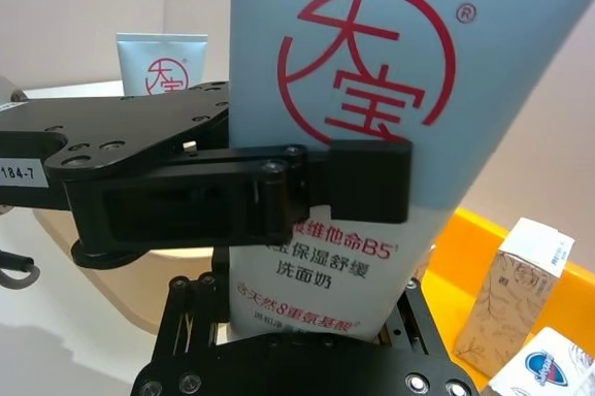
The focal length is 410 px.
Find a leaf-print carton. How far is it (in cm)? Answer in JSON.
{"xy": [527, 266], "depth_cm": 24.7}
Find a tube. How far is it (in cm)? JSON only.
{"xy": [158, 63], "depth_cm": 33.1}
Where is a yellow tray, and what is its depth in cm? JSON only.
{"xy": [467, 243], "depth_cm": 35.0}
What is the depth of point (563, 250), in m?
0.262
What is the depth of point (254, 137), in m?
0.100
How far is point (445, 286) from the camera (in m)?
0.367
